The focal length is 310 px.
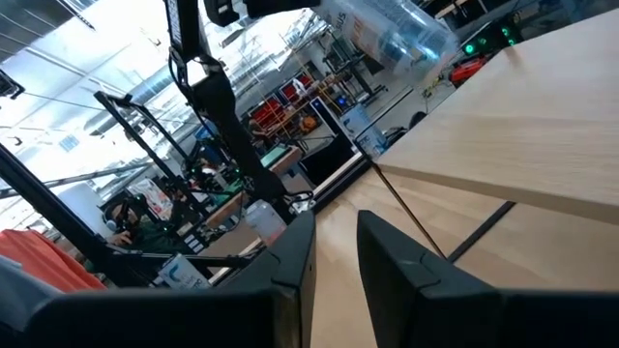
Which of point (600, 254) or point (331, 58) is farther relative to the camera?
point (331, 58)

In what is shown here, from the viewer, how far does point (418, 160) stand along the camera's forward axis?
0.812ft

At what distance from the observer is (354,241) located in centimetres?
52.9

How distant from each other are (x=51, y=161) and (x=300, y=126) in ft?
10.214

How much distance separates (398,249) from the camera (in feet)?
0.249

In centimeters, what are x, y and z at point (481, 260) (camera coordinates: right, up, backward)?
(17.5, -8.9, -32.0)

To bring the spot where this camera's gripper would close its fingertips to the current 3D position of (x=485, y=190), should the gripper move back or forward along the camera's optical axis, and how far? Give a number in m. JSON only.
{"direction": "forward", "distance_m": 0.064}

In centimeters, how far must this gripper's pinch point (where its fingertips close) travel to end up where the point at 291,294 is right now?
5.6

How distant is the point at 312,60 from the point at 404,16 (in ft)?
13.920

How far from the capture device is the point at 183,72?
1.862 ft

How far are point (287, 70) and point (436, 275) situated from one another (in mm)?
4405

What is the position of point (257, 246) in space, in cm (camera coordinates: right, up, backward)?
(-13.3, -18.4, -80.5)

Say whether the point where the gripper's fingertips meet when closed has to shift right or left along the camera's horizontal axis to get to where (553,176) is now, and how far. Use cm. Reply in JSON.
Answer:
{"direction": "right", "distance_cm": 9.7}

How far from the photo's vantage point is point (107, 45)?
3239 millimetres

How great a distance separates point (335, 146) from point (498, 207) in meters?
2.529

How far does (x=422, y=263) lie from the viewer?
6.8 centimetres

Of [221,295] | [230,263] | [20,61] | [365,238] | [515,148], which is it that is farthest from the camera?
[20,61]

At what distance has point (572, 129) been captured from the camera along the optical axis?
0.155 m

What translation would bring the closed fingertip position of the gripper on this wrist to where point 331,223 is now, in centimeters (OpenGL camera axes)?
(3.4, -8.6, -54.9)

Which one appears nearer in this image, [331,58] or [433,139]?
[433,139]

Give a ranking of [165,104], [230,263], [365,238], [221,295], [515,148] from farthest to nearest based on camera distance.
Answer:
[165,104] > [230,263] > [515,148] > [365,238] > [221,295]

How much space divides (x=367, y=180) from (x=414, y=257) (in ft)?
2.205

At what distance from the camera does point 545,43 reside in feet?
0.883

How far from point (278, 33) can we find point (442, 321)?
4.480 meters

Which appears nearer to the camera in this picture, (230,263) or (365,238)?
(365,238)

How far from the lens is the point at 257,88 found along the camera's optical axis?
416.8 cm

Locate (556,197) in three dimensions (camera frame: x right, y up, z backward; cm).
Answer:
(10.3, -1.0, -13.0)
